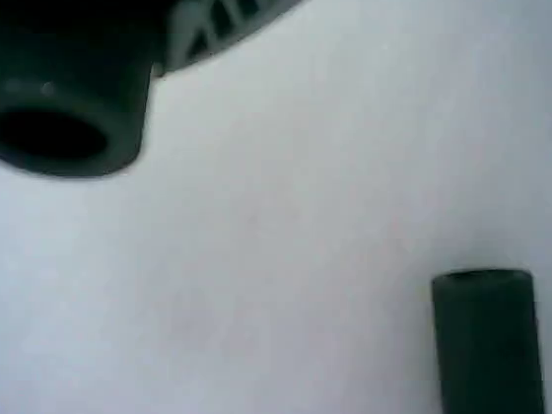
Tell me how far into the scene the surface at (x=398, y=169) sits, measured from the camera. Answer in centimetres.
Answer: About 21.9 centimeters.
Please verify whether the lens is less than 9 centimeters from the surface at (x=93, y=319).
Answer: Nope
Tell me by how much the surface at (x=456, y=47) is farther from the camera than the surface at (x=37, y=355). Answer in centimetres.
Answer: Close to 4.7 centimeters.
